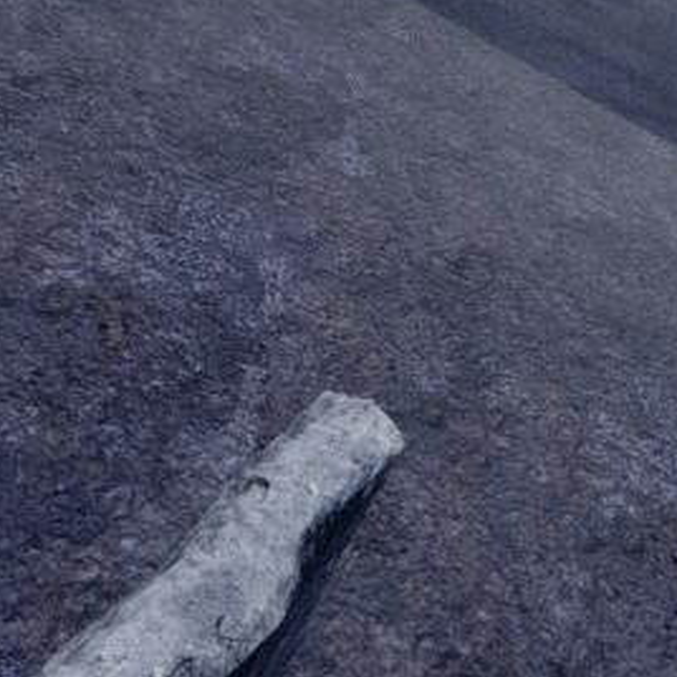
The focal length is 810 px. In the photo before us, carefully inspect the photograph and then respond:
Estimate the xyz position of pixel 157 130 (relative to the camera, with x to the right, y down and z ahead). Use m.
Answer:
(-1.30, -1.52, 5.70)

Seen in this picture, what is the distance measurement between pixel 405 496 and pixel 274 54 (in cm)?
477

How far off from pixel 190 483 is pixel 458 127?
509 centimetres

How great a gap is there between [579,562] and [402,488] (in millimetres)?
997

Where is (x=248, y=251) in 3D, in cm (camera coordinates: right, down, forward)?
(-57, -57, 510)

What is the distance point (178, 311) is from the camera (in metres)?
4.49

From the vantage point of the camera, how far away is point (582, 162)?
815cm

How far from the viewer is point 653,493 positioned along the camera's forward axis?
489 centimetres

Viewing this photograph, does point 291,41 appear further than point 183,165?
Yes

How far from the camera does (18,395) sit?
3.74 meters

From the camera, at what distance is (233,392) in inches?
166

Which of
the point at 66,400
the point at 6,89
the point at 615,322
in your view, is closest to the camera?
the point at 66,400

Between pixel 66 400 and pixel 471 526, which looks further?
pixel 471 526

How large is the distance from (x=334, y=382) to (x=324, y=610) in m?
1.34

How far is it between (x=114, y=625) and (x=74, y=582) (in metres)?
1.97

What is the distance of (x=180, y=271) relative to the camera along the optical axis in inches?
186

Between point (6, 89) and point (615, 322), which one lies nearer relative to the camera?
point (6, 89)

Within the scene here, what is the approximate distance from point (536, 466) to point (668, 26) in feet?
41.6

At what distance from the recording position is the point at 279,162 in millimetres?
5987

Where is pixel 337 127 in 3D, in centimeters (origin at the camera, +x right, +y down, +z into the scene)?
(-1, -182, 673)

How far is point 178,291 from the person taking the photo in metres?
4.60

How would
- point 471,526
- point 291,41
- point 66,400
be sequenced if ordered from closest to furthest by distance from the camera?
point 66,400
point 471,526
point 291,41

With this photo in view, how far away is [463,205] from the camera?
258 inches
